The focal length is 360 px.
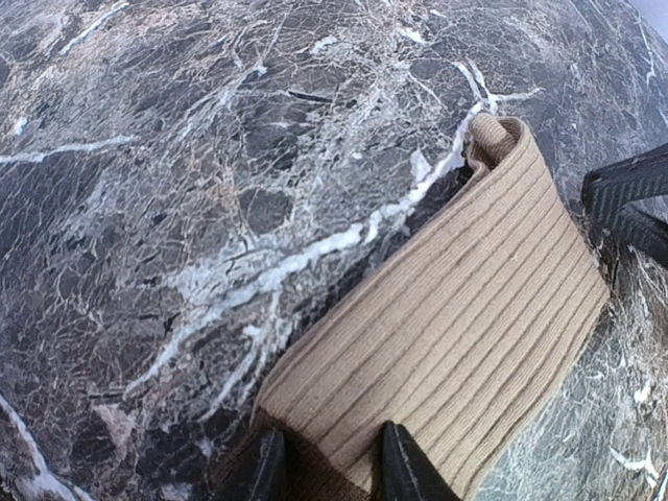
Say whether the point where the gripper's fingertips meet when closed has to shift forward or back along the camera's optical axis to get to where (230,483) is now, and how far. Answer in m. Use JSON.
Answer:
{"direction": "back", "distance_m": 0.030}

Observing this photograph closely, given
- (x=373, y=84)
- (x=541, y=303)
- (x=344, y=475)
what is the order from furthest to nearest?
(x=373, y=84) → (x=541, y=303) → (x=344, y=475)

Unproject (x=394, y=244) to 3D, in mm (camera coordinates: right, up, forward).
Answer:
(23, 2, 119)

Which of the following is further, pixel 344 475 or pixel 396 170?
pixel 396 170

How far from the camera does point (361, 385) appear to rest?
96 millimetres

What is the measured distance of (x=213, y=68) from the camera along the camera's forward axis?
0.412 ft

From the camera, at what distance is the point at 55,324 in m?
0.094

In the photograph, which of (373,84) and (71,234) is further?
(373,84)

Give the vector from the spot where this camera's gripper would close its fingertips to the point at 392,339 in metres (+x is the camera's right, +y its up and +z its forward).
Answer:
(0.017, 0.026, 0.010)

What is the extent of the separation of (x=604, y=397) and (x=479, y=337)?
88 millimetres

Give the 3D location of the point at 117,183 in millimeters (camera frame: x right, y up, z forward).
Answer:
(-72, 24, 109)

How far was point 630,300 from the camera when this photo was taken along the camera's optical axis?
5.31 inches

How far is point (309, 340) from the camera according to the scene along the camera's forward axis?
0.102 meters

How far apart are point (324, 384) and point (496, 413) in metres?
0.061

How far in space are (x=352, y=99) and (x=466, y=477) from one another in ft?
0.473

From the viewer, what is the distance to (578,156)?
0.490 feet

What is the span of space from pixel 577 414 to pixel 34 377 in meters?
0.209

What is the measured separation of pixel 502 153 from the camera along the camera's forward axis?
0.403ft

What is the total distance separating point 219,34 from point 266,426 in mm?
151

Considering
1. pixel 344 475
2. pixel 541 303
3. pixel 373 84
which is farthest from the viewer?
pixel 373 84

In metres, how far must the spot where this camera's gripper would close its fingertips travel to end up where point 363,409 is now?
0.012

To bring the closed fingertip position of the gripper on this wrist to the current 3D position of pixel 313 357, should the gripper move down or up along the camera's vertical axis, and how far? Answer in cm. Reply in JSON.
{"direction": "up", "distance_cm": 2.2}

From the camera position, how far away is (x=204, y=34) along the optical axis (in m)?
0.129

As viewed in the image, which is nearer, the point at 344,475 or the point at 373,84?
the point at 344,475

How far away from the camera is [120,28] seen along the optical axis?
0.125 m

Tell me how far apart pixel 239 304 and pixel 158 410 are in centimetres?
4.3

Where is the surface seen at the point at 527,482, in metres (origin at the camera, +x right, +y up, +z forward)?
(0.080, -0.091, 0.106)
